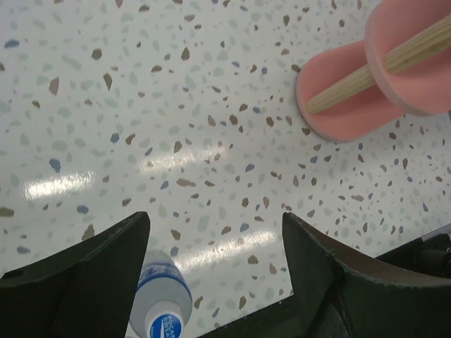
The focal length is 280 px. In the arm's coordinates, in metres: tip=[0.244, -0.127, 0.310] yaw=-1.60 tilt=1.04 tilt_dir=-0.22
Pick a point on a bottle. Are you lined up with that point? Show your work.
Bottle: at (162, 309)
Going straight down, the gripper lands at: (164, 218)
Offset right in the picture ≈ -0.018 m
Offset up in the picture ≈ -0.074 m
Picture right, in the arm's axes = (cos(yaw), sin(yaw)) = (cos(-1.60), sin(-1.60)) = (-0.029, -1.000)
Picture up, in the arm's axes = (-sin(yaw), cos(yaw)) = (1.000, -0.029)
Move = offset right × picture right + offset up × picture up = -0.018 × (-0.029, -1.000) + (-0.074) × (1.000, -0.029) = (-0.073, 0.020) m
New position = tip + move = (0.244, -0.127) + (-0.073, 0.020) = (0.171, -0.107) m
Length of the move = √((-0.073)² + 0.020²) = 0.076 m
Lined up (within 0.02 m)? 0.076 ≥ 0.02, so no
